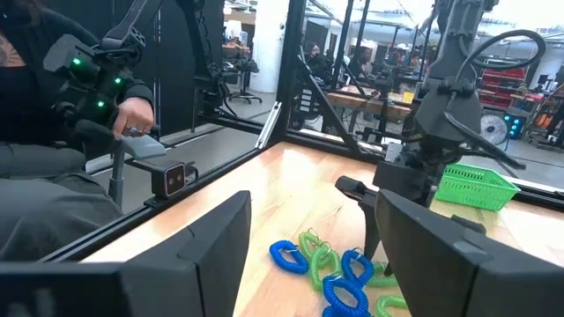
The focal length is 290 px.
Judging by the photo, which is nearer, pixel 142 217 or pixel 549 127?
pixel 142 217

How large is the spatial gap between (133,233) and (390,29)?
11.293ft

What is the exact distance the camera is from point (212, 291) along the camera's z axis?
0.219 feet

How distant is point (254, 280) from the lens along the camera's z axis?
0.322 metres

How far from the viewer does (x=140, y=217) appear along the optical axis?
395 millimetres

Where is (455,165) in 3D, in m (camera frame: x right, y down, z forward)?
(0.406, 0.015, 0.659)

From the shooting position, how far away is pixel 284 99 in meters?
0.806

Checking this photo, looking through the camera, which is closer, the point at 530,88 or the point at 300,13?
the point at 300,13

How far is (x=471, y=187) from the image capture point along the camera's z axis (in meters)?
0.562

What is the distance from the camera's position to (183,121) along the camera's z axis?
3.580 m

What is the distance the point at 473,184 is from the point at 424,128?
1.151 ft

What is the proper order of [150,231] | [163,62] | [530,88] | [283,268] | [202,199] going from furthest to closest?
[530,88] > [163,62] > [202,199] > [150,231] > [283,268]

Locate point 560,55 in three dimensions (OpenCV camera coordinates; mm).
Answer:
(3726, -1386, 3783)

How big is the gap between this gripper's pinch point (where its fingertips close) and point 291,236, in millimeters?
314

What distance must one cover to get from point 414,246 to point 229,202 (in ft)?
0.183

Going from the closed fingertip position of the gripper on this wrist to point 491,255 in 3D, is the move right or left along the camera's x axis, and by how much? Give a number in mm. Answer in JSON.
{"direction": "right", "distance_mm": 34}

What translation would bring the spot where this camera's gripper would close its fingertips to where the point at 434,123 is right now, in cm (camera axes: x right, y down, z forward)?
(15.4, -5.7, 19.5)

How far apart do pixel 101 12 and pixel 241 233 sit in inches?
104.88

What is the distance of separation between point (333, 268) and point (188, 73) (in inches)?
136.60

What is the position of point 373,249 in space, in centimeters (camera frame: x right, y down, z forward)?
(11.8, 11.5, 36.2)

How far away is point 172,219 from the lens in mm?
407

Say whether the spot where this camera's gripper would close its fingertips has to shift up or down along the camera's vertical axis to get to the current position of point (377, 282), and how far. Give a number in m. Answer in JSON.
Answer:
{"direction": "down", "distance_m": 0.129}

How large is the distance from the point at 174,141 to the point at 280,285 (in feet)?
10.838

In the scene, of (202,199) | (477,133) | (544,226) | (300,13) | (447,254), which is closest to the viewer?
(447,254)

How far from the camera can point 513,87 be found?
4084 mm

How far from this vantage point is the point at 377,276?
0.353m

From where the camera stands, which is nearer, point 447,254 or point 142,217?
point 447,254
